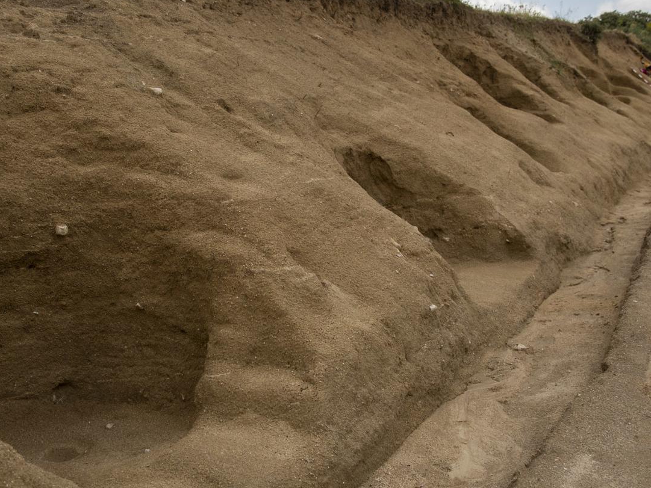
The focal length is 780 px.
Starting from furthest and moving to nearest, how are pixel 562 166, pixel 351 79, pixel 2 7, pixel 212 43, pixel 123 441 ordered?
pixel 562 166, pixel 351 79, pixel 212 43, pixel 2 7, pixel 123 441

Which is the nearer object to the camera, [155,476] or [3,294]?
[155,476]

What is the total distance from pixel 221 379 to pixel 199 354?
0.35 metres

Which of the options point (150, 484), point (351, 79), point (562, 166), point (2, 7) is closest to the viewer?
point (150, 484)

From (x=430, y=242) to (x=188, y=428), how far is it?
2092 mm

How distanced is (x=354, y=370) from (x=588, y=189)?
5.18 meters

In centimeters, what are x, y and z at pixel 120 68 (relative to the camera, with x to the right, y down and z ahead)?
(-119, -102, 449)

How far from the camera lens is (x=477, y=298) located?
517 cm

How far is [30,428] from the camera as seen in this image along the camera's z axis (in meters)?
3.65

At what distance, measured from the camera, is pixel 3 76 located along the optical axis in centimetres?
397

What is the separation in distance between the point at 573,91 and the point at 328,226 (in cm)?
824

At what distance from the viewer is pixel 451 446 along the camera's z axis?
375 centimetres

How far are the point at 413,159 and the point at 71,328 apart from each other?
3137 mm

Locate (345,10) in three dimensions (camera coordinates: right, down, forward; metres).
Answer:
(0.21, -2.40, 7.96)

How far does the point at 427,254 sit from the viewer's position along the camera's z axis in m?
4.79

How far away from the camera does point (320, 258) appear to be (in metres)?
4.17

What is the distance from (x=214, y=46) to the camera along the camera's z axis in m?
5.44

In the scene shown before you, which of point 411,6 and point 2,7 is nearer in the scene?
point 2,7

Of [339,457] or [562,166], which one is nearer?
[339,457]

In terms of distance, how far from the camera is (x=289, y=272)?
3.87 m

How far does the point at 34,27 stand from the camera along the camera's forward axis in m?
4.49

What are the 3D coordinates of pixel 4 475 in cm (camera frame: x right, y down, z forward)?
(-101, 73, 243)

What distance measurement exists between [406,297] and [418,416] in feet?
2.23
